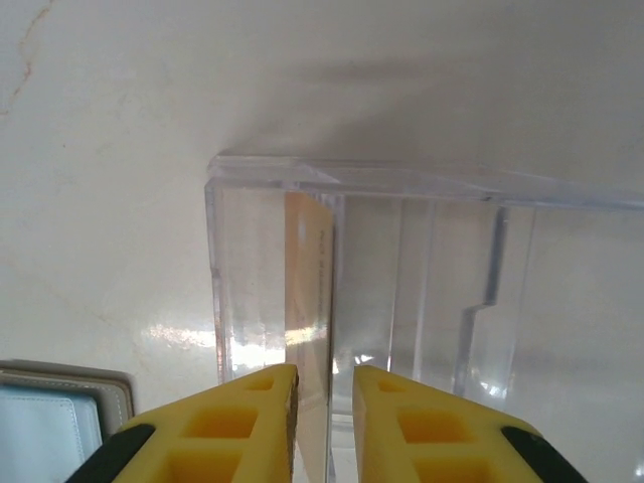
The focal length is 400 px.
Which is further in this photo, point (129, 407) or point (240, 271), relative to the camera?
point (129, 407)

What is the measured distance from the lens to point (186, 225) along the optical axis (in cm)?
15.0

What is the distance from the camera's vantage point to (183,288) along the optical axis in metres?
0.157

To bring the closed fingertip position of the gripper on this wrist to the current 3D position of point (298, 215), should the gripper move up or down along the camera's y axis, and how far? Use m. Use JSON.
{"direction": "up", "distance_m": 0.043}

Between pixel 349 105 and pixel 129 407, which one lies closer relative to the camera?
pixel 349 105

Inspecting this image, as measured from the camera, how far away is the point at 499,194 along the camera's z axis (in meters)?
0.132

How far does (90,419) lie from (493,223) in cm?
18.1

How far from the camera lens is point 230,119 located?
13.7 centimetres

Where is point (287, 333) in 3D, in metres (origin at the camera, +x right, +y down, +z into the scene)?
(-0.013, 0.035, 0.152)

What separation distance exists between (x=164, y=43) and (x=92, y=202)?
0.066 metres

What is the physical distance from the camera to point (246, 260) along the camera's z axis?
15.0 cm

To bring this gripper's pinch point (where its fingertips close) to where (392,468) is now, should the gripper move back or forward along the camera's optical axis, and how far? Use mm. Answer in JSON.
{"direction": "back", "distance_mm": 40}

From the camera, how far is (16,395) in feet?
0.559

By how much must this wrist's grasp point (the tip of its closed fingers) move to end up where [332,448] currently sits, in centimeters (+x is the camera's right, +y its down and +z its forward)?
(0.4, 5.4, 7.3)

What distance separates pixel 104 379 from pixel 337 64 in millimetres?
161

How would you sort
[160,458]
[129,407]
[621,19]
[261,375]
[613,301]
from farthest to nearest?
[129,407], [613,301], [621,19], [261,375], [160,458]

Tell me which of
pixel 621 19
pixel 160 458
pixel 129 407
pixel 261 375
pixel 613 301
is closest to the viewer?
pixel 160 458

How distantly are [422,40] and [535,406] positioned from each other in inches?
5.46

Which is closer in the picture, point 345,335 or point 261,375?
point 261,375

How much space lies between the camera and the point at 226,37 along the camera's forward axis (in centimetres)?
13.1

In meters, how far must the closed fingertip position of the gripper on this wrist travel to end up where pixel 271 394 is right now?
0.023

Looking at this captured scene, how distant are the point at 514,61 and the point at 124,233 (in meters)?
0.150

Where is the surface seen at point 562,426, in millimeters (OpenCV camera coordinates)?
(94, 71, 151)

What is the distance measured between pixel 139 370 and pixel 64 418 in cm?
3.8

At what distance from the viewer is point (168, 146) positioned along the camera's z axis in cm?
14.3

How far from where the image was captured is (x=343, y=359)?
155mm

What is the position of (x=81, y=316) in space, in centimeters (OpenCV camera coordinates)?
(-10.1, 3.2, 16.6)
